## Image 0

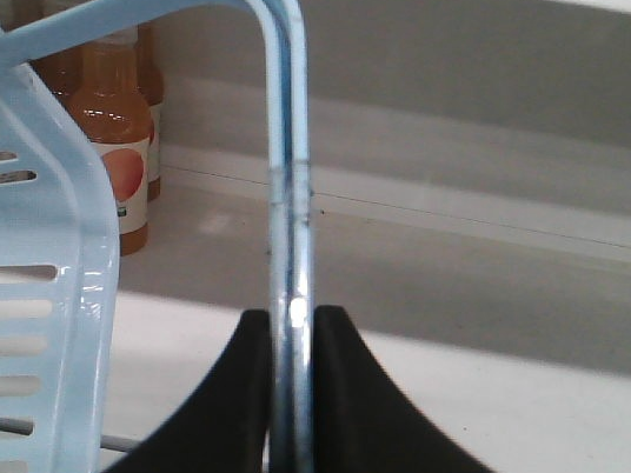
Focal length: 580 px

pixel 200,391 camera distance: 8.5 centimeters
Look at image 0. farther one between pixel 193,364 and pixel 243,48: pixel 243,48
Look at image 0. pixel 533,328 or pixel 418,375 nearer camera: pixel 418,375
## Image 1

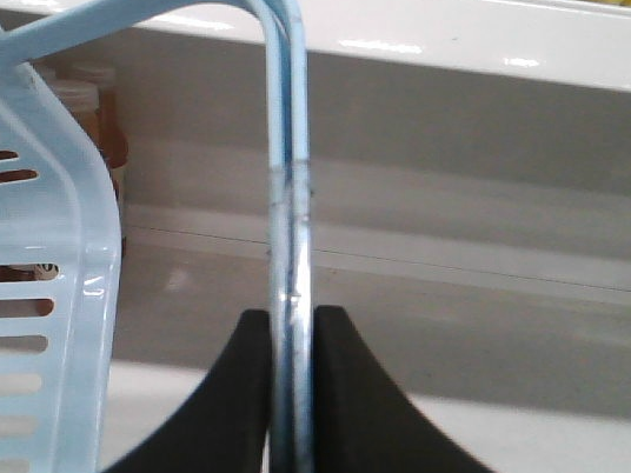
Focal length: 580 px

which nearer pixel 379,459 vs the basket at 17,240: pixel 379,459
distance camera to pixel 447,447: 7.1 centimeters
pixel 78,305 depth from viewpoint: 22.9 centimeters
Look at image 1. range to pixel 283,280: 10.5 centimeters
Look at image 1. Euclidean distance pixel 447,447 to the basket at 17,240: 20.7 centimeters
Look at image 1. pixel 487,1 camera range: 21.5 centimeters
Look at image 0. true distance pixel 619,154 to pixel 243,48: 35.3 centimeters
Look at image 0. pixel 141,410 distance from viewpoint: 35.6 centimeters
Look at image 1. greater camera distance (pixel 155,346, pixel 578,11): pixel 155,346
